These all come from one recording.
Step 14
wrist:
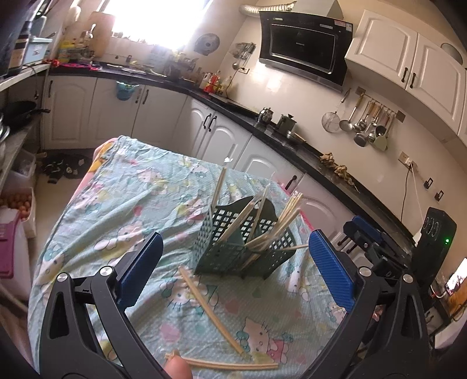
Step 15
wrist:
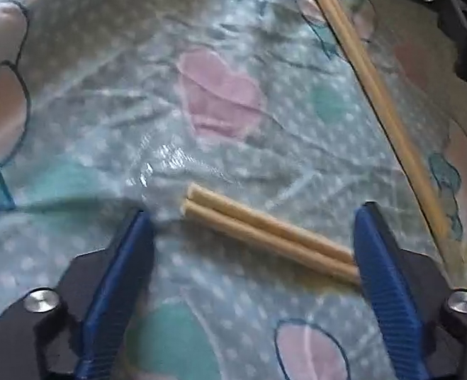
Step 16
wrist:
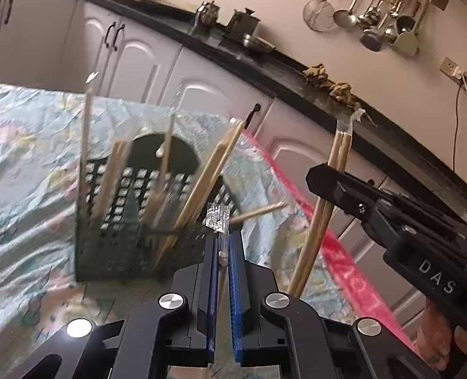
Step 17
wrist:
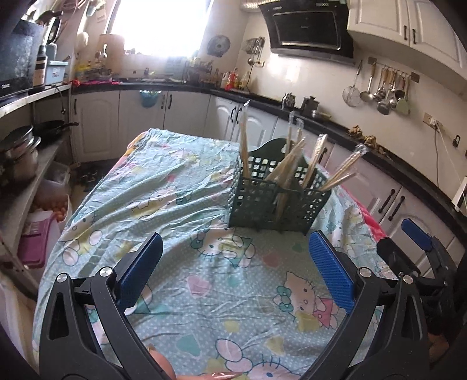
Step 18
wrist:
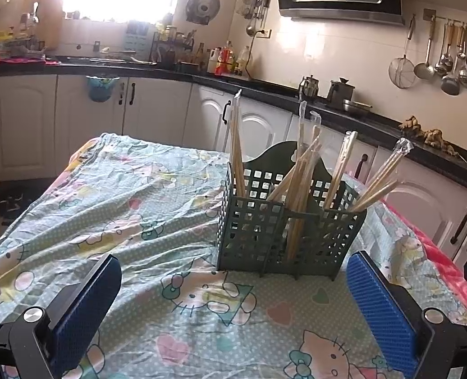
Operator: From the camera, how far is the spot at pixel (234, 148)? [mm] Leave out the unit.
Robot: 341
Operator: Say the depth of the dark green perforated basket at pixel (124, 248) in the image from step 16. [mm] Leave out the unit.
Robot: 279
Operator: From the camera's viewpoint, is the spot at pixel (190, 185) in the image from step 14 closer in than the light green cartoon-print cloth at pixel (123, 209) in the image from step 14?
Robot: no
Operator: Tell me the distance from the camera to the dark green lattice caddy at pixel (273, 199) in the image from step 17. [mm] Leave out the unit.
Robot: 298
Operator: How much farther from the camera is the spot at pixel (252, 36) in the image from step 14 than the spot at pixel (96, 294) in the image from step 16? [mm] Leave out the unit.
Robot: 1281
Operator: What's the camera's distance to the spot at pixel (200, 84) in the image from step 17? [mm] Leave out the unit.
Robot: 1656
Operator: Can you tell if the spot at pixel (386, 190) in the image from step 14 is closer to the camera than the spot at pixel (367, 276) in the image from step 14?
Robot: no
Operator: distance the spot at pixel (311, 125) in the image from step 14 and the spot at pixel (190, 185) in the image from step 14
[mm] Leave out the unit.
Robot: 1163
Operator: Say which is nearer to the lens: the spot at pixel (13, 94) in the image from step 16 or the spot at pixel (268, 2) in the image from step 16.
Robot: spot at pixel (13, 94) in the image from step 16
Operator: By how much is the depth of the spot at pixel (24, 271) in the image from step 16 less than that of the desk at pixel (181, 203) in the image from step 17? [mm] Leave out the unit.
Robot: 90
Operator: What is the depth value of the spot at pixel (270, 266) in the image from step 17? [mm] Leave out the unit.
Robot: 262
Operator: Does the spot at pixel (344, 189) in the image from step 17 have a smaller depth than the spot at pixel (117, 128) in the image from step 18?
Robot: yes
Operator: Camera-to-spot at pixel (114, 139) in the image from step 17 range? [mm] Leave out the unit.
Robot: 1205
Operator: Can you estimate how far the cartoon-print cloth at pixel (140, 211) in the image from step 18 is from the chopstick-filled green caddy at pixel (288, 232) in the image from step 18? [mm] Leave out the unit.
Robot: 233
